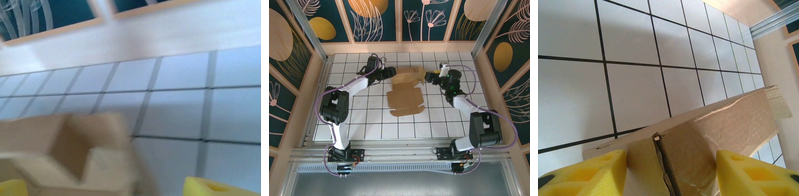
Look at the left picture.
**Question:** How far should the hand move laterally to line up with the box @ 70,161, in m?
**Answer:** 0.028 m left, roughly.

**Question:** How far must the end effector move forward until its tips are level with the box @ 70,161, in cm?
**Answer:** Roughly 9.6 cm.

